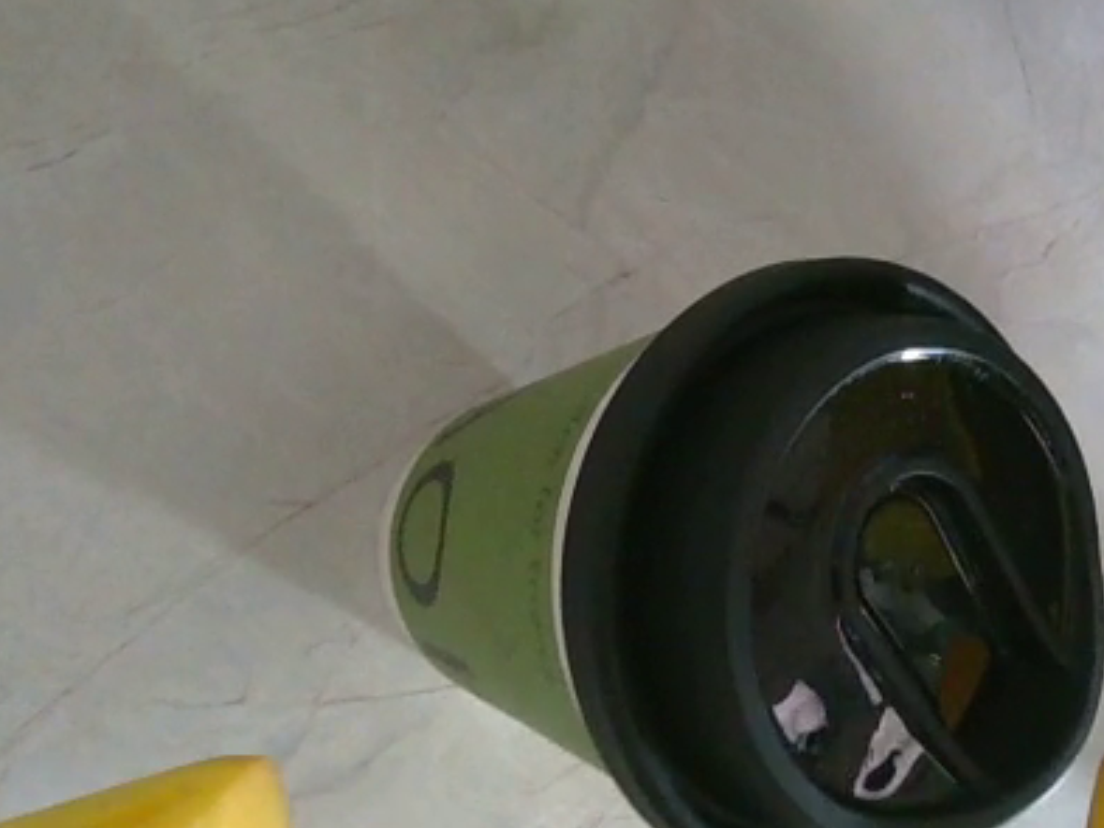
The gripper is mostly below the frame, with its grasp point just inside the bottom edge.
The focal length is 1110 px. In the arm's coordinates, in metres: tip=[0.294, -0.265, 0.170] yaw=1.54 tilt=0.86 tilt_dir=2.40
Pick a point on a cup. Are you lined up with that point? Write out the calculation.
Cup: at (748, 565)
Where the gripper would land, going straight down: (218, 685)
Gap right in the picture ≈ 0.030 m
Gap up in the picture ≈ 0.021 m
Picture right, in the arm's axes = (cos(yaw), sin(yaw)) = (cos(1.54), sin(1.54)) = (0.031, 1.000)
Picture up, in the arm's axes = (-sin(yaw), cos(yaw)) = (-1.000, 0.031)
Move = gap right × picture right + gap up × picture up = 0.030 × (0.031, 1.000) + 0.021 × (-1.000, 0.031) = (-0.020, 0.031) m
Goal = tip + move = (0.294, -0.265) + (-0.020, 0.031) = (0.274, -0.234) m
Distance to move = √((-0.020)² + 0.031²) = 0.037 m
Lined up (within 0.02 m)? 0.037 ≥ 0.02, so no
